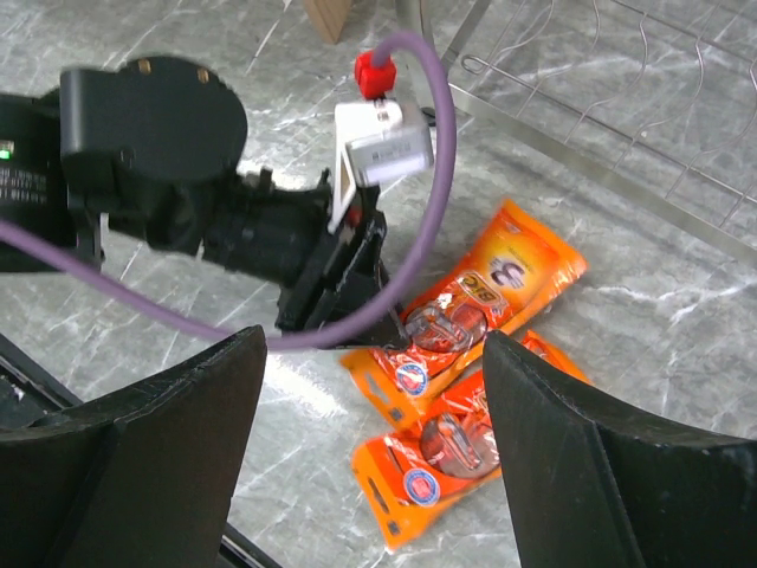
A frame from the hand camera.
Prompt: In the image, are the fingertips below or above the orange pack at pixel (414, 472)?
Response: Above.

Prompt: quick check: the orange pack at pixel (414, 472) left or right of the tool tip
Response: Right.

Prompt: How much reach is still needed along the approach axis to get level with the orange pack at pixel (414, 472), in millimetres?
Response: 24 millimetres.

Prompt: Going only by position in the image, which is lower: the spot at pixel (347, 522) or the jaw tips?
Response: The spot at pixel (347, 522).

